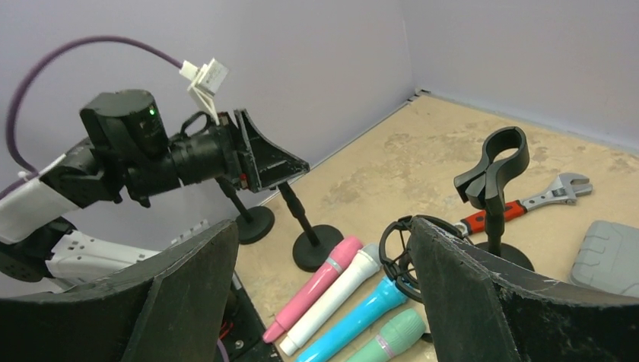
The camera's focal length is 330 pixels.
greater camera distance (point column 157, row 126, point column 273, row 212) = Point column 273, row 212
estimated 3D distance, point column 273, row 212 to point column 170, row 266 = 29 inches
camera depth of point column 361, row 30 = 34 inches
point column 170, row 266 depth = 4 inches
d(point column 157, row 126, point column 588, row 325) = 15 inches
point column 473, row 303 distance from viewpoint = 3 inches
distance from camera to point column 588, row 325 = 2 inches
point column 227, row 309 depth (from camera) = 24 inches
